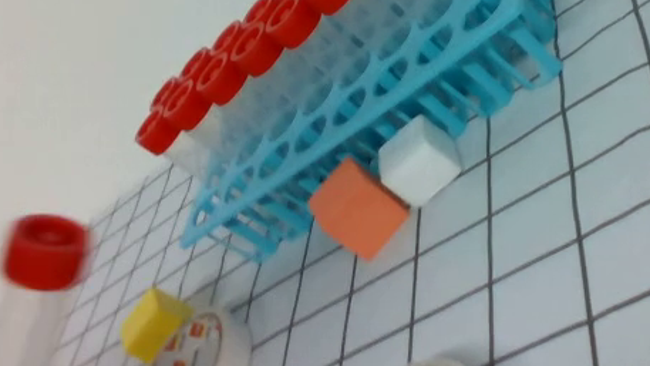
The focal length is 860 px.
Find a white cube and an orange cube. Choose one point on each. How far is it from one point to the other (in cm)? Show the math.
White cube: at (420, 161), depth ≈ 44.4 cm
Orange cube: at (353, 208), depth ≈ 45.3 cm
Difference in the image plane ≈ 4.3 cm
Depth difference = 45.3 − 44.4 = 0.9 cm
Distance = √(difference in the image plane² + depth difference²) = √(4.3² + 0.9²) = 4.4 cm
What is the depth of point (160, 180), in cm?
78.7
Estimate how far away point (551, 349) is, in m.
0.336
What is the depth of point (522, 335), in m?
0.351
